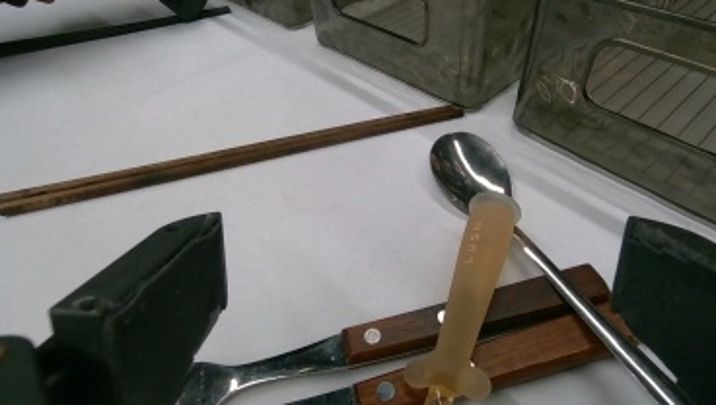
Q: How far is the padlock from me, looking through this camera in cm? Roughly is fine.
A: Can't see any padlock
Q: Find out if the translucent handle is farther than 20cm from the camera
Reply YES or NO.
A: NO
